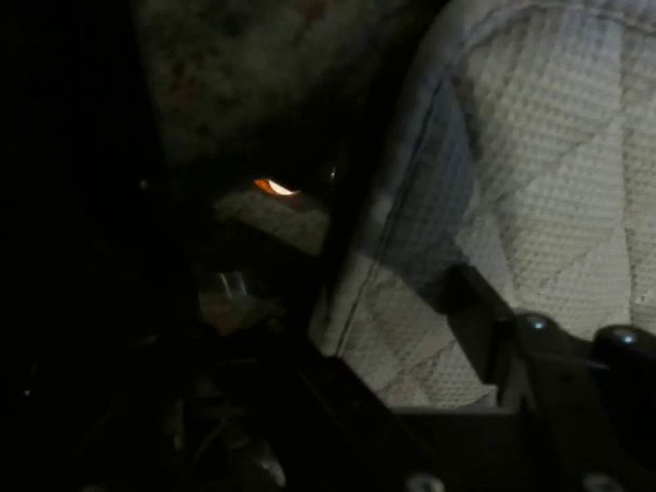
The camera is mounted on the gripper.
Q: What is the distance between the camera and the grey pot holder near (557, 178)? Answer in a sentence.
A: I'd estimate 16.0 centimetres.
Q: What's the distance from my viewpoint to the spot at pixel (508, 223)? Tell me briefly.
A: Depth: 16.2 centimetres.
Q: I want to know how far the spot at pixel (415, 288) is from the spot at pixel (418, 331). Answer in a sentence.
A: It's about 2.0 centimetres.
